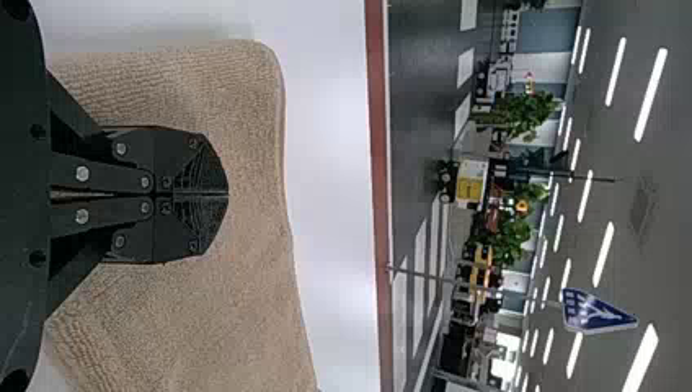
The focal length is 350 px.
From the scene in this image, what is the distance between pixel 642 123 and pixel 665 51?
957 millimetres

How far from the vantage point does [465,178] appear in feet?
17.639

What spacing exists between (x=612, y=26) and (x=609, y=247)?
5.059 metres

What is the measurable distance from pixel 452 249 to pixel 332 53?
7802 millimetres

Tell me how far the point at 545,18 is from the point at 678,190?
10843 millimetres

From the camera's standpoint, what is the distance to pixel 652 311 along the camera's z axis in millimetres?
4057

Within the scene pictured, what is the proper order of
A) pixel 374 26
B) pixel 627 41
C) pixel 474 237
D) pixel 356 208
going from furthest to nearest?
pixel 474 237 → pixel 627 41 → pixel 374 26 → pixel 356 208

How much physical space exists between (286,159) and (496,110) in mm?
9143

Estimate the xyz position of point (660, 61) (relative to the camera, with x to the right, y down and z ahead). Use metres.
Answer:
(4.193, -1.780, 4.678)

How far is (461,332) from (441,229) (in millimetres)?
3866

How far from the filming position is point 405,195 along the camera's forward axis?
3959mm

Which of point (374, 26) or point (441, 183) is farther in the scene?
point (441, 183)

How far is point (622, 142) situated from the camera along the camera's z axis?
588.3 centimetres

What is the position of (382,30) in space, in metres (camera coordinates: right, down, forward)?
(0.289, -1.301, 2.788)

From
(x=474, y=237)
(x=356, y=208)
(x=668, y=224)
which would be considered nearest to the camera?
(x=356, y=208)

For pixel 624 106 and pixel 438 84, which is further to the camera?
pixel 624 106

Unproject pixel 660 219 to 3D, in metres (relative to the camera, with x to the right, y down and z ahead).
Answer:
(3.720, 0.298, 4.145)

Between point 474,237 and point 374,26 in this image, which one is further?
point 474,237

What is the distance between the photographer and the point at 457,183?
5.479 metres

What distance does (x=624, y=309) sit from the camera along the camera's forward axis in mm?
4794

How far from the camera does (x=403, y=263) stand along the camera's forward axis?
424.9 centimetres

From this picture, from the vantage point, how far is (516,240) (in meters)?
9.910

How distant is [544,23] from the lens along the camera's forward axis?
1226.6 centimetres
